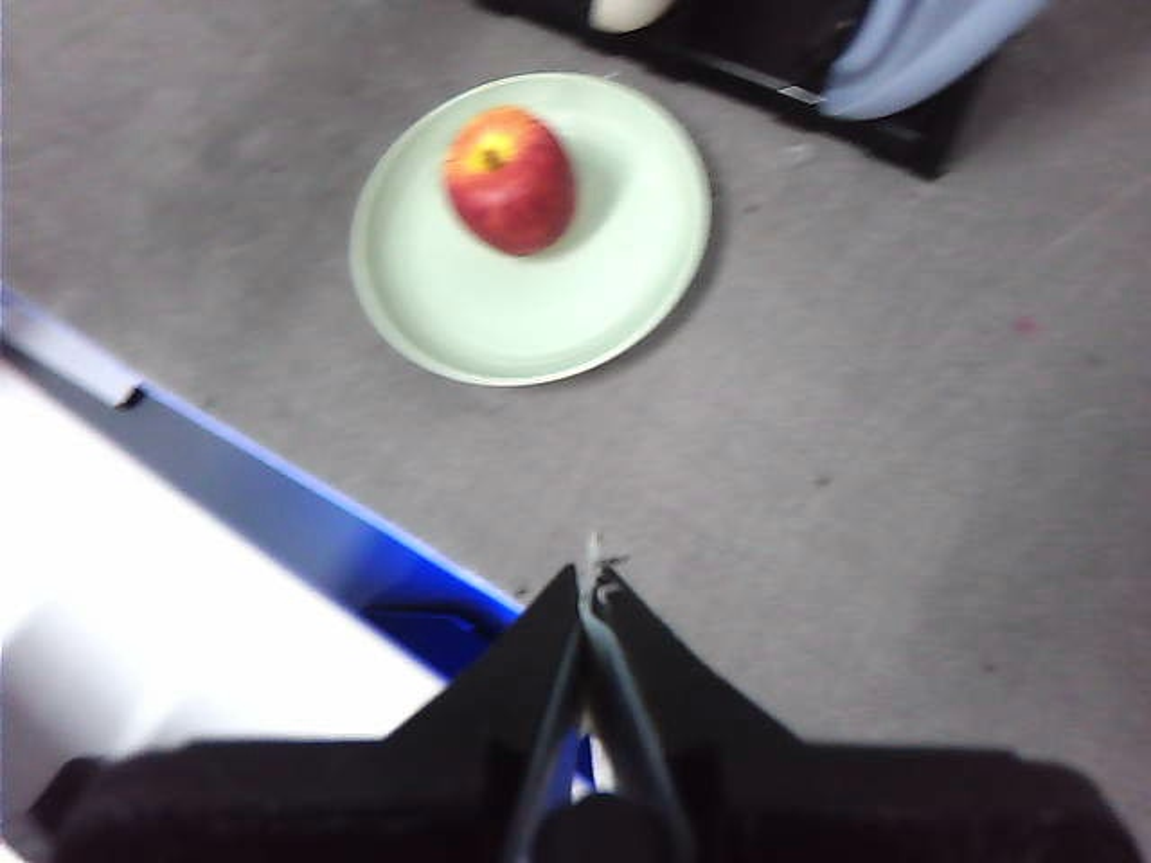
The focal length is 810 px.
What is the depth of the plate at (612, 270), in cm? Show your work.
True size ≈ 20.7 cm
Edges: (366, 312), (694, 148)
Size in pixels = √((694 − 366)² + (312 − 148)²) = 367 px
Distance from the camera = focal length × true size / size in pixels = 810 × 20.7 / 367 = 45.7 cm
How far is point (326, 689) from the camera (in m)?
0.407
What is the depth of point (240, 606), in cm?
42.9
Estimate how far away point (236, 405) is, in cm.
46.9
